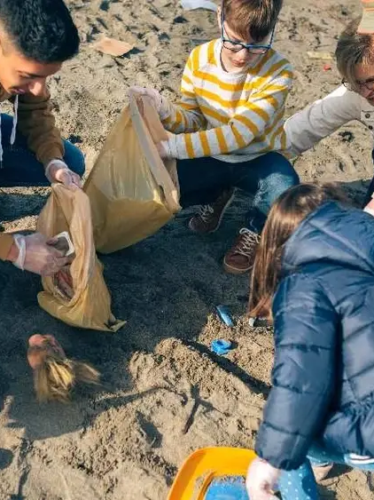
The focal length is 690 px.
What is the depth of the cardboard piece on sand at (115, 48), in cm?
475.8
